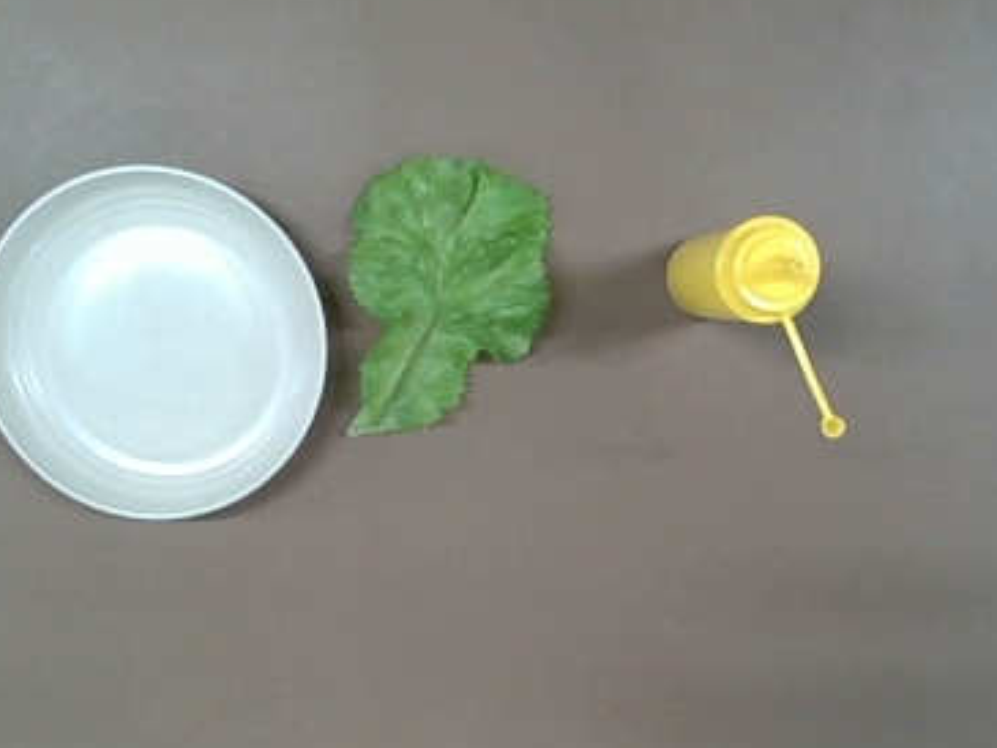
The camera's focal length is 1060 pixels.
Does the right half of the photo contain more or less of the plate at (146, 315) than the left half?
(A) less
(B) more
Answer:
A
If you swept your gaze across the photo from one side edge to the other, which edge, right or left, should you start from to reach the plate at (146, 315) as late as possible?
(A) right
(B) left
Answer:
A
